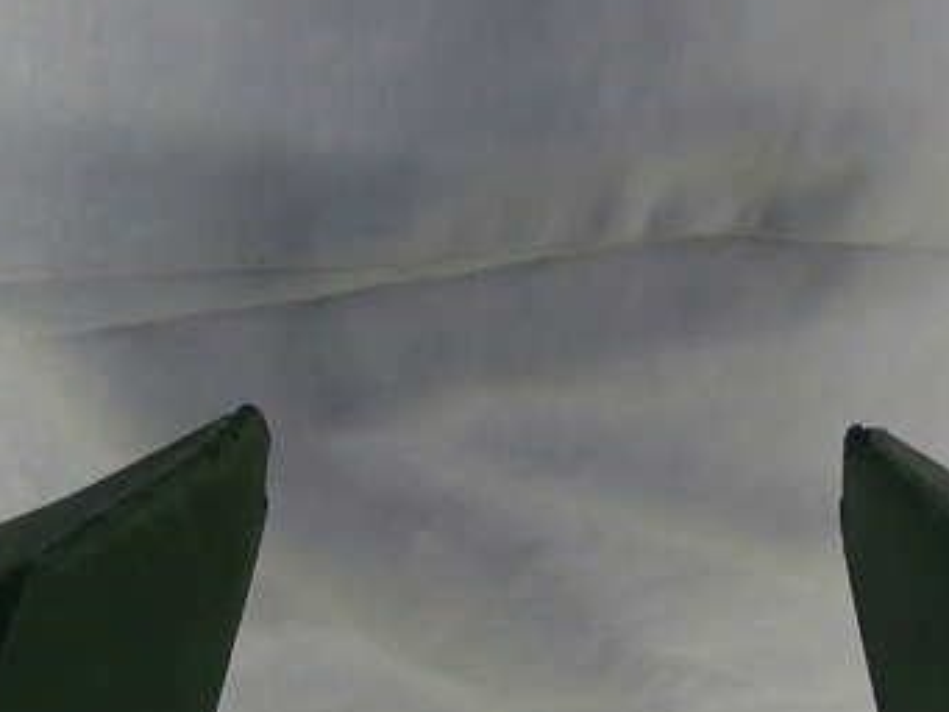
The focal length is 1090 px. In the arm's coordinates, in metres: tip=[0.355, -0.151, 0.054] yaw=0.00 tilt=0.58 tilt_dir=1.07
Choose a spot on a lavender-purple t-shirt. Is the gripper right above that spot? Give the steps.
Lavender-purple t-shirt: pixel (599, 6)
Going straight down, the gripper lands at: (490, 337)
Offset right in the picture ≈ 0.018 m
Offset up in the picture ≈ 0.054 m
Picture right, in the arm's axes = (cos(yaw), sin(yaw)) = (cos(0.00), sin(0.00)) = (1.000, 0.000)
Picture up, in the arm's axes = (-sin(yaw), cos(yaw)) = (0.000, 1.000)
Move = offset right * picture right + offset up * picture up = 0.018 * (1.000, 0.000) + 0.054 * (0.000, 1.000) = (0.018, 0.054) m
New position = tip + move = (0.355, -0.151) + (0.018, 0.054) = (0.373, -0.097) m
Length of the move = sqrt(0.018^2 + 0.054^2) = 0.057 m
Lined up (within 0.02 m)? 0.057 >= 0.02, so no
